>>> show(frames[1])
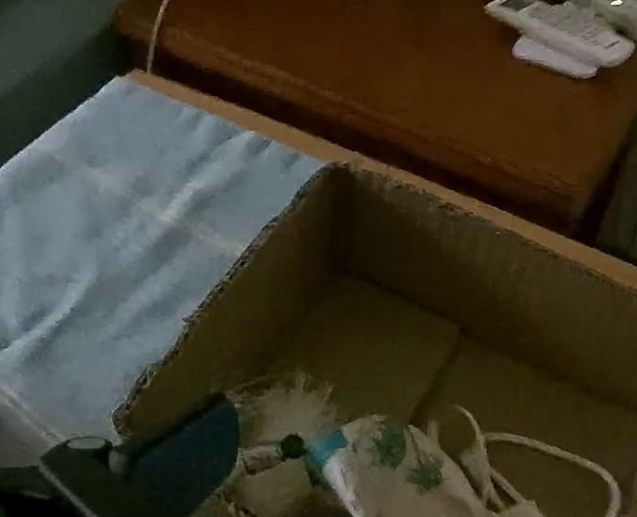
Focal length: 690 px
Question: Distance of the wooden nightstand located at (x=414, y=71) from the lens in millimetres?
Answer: 551 mm

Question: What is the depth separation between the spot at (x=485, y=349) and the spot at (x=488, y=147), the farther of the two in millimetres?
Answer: 198 mm

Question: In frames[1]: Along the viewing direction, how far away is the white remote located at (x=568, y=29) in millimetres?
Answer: 550 mm

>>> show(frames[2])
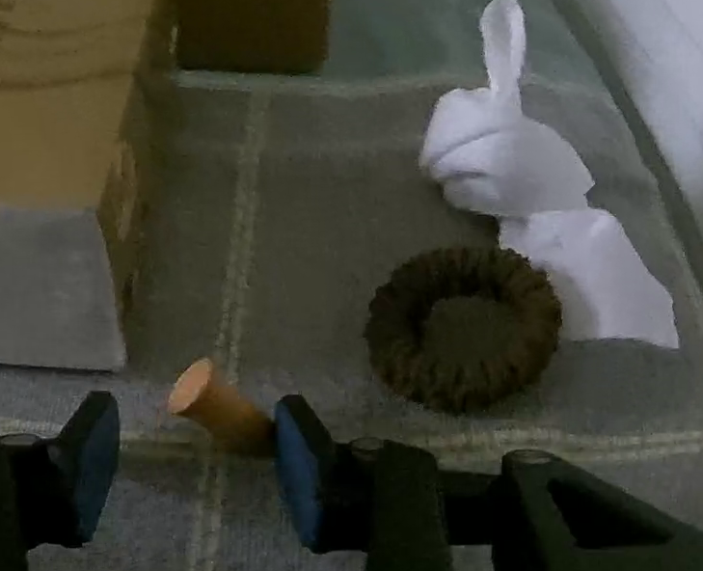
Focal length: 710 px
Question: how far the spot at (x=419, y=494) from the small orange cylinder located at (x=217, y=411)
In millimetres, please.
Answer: 75 mm

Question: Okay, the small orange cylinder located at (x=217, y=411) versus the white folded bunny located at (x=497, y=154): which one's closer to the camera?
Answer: the small orange cylinder

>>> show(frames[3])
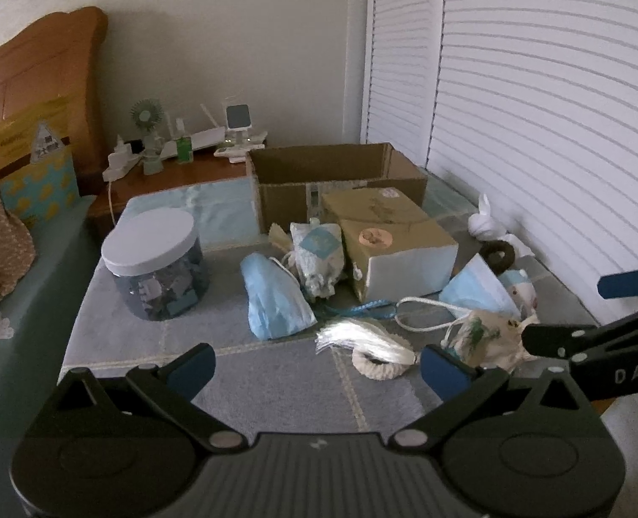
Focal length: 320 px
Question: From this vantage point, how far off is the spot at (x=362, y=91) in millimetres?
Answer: 967 mm

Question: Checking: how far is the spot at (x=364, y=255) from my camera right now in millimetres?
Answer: 259 mm

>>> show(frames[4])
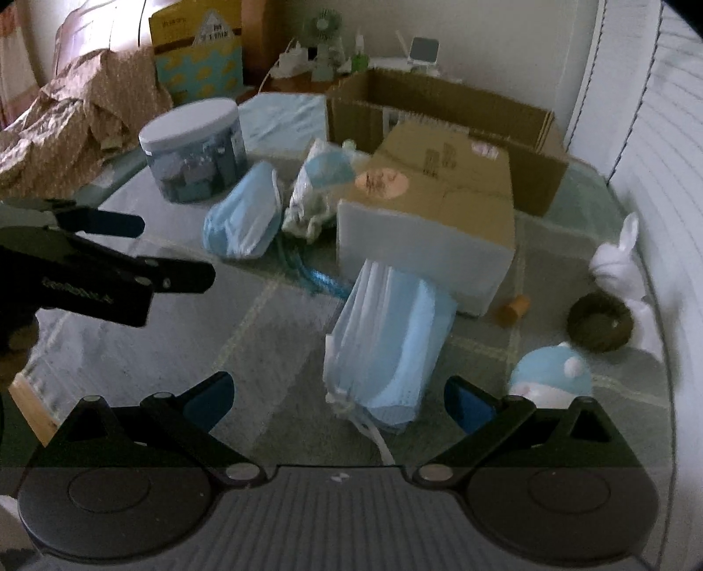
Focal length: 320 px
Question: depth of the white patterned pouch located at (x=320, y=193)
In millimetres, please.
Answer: 203 mm

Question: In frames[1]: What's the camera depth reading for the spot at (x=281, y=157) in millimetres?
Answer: 388 mm

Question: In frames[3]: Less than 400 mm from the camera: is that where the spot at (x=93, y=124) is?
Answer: no

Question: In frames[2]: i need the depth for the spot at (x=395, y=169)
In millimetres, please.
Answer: 238 mm

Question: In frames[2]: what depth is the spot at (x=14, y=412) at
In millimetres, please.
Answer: 164 mm

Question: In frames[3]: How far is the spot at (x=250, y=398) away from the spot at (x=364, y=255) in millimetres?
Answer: 145 mm

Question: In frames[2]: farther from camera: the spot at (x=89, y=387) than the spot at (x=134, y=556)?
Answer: yes

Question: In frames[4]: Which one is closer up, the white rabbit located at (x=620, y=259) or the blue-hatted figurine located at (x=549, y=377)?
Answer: the blue-hatted figurine

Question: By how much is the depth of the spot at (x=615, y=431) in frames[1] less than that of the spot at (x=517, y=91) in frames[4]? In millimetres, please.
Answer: 425 mm

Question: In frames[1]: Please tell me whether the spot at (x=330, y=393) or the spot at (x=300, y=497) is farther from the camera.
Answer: the spot at (x=330, y=393)

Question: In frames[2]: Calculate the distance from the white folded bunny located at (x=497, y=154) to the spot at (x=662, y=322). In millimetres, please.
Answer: 63 mm

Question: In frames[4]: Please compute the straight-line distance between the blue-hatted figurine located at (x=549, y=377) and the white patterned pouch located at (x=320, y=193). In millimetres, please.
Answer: 169 mm

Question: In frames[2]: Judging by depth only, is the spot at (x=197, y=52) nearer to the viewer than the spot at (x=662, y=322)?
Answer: no

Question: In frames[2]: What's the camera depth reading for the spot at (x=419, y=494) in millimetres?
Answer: 88 mm

